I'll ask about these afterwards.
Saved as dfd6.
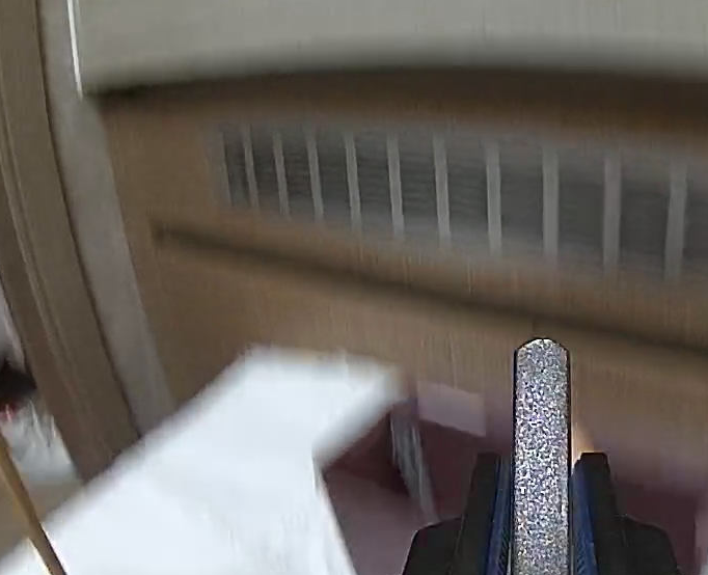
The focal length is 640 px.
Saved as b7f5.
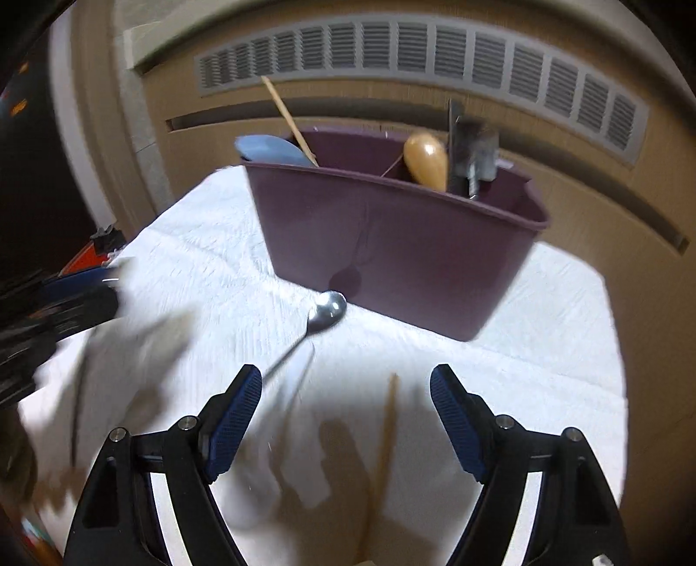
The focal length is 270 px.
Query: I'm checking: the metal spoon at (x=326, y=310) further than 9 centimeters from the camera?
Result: Yes
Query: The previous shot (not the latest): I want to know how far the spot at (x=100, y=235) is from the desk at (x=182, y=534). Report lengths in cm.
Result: Around 38.4 centimeters, point to point.
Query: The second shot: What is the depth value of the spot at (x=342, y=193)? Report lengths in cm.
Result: Estimated at 13.4 centimeters.
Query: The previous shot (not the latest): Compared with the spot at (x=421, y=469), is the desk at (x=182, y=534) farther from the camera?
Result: Yes
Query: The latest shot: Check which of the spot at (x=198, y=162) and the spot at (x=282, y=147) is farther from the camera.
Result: My answer is the spot at (x=198, y=162).
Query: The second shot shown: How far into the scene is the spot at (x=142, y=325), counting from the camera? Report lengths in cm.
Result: Approximately 19.1 centimeters.
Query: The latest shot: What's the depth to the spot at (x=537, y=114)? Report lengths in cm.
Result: 16.2 centimeters from the camera.
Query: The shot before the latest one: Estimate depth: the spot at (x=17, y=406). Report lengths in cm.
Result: Roughly 151.3 centimeters.
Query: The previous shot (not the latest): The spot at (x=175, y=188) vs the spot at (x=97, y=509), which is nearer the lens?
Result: Pretty sure it's the spot at (x=97, y=509).
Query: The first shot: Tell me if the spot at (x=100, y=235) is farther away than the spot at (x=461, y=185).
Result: Yes
